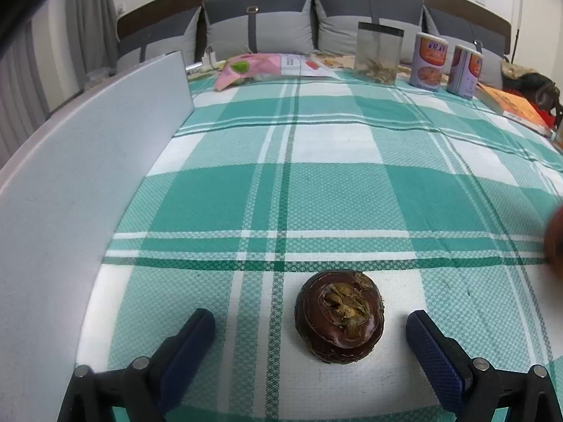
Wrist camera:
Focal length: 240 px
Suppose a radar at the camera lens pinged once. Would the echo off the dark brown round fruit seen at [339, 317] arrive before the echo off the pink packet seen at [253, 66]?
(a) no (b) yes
(b) yes

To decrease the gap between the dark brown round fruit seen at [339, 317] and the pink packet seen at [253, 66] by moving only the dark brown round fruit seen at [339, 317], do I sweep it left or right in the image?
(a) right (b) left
(b) left

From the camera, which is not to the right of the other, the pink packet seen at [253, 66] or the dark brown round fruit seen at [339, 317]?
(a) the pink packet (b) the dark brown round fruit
(a) the pink packet

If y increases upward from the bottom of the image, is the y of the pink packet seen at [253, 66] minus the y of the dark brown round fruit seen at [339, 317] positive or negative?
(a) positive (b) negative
(a) positive

